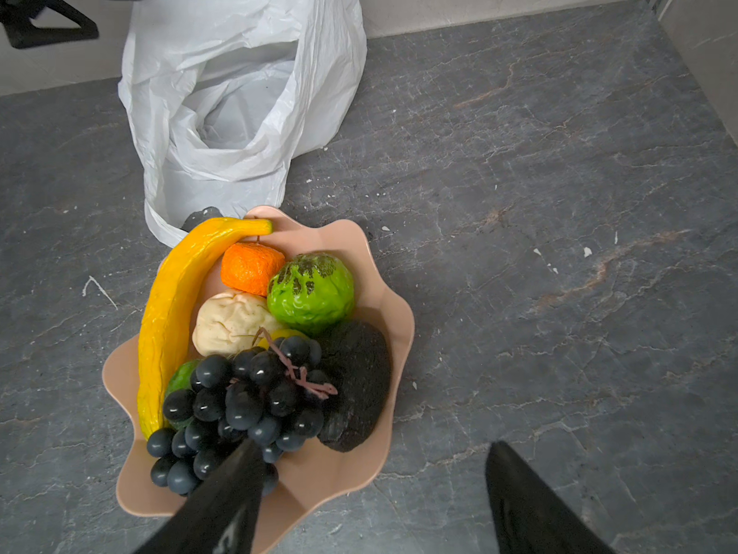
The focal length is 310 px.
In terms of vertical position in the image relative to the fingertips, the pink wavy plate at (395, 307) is further up.
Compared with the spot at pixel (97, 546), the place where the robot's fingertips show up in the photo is higher.
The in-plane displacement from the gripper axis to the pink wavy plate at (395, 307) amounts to 1.8 cm right and 4.7 cm down.
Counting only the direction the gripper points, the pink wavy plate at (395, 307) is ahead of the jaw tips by 15.3 cm.
